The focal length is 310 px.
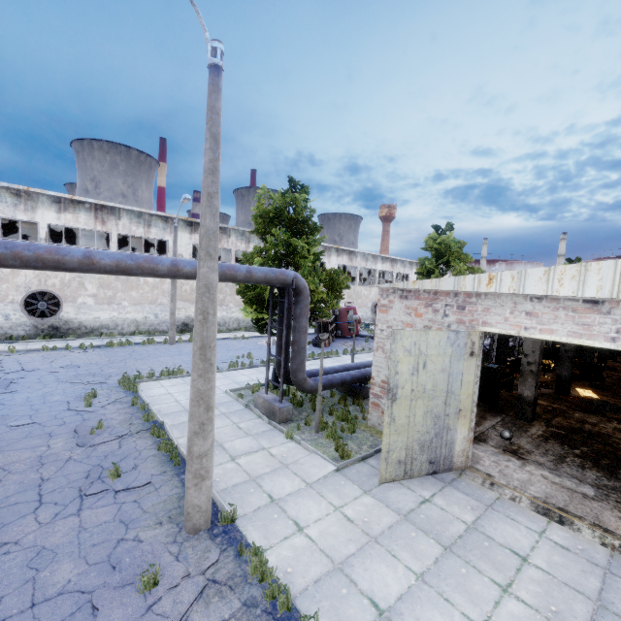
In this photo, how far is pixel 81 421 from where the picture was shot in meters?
10.1

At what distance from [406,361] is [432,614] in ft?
14.6

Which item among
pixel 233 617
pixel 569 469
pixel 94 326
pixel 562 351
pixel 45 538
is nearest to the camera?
pixel 233 617

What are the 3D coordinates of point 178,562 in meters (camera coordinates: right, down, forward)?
(-2.26, 4.29, 5.29)

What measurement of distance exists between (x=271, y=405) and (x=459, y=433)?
614 centimetres

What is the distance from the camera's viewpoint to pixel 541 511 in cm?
714

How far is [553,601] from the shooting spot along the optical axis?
506cm

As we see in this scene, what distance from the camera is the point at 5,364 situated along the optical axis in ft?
50.7

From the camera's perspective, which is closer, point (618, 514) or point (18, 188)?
point (618, 514)

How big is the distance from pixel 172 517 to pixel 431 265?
67.5 ft

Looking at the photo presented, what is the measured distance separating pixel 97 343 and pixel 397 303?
20922 mm

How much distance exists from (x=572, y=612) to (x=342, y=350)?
780 inches

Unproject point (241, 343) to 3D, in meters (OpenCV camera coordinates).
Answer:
(-5.51, 2.66, 24.67)

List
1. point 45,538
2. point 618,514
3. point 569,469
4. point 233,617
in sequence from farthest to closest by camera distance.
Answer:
point 569,469
point 618,514
point 45,538
point 233,617

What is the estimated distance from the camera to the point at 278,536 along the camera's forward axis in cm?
601

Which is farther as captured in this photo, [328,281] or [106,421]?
[328,281]

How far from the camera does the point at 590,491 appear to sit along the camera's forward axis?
7941mm

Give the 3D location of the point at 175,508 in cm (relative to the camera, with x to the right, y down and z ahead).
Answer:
(-285, 418, 655)

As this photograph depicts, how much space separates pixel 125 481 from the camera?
724 centimetres

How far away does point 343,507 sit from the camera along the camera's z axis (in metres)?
6.90

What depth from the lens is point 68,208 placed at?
21.8 meters

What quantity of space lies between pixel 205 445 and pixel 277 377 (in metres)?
7.91

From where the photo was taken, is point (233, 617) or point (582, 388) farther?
point (582, 388)
